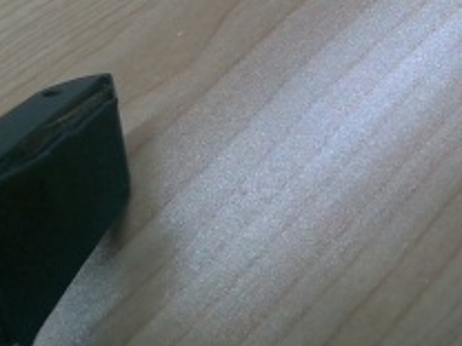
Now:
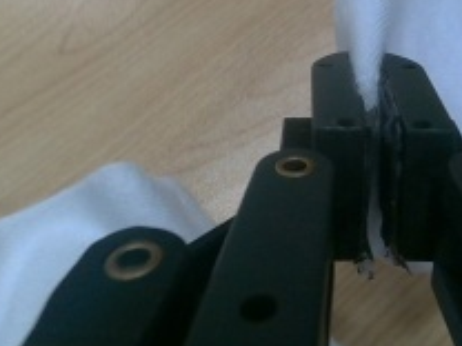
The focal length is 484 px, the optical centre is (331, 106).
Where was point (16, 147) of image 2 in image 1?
out of view
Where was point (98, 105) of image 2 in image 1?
out of view
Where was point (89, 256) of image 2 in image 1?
on the gripper
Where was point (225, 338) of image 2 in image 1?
on the gripper
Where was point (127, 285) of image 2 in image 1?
on the gripper
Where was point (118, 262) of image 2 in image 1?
on the gripper
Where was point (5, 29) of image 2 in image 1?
out of view
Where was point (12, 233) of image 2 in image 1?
out of view
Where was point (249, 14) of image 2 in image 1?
out of view
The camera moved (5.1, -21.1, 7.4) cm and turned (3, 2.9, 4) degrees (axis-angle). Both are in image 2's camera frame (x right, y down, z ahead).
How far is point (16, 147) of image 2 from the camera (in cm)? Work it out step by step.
In image 1: out of view, so can't triangulate
Depth by eye ~ 12.8 cm
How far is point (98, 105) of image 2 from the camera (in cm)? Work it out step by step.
In image 1: out of view, so can't triangulate
Depth by eye ~ 13.4 cm
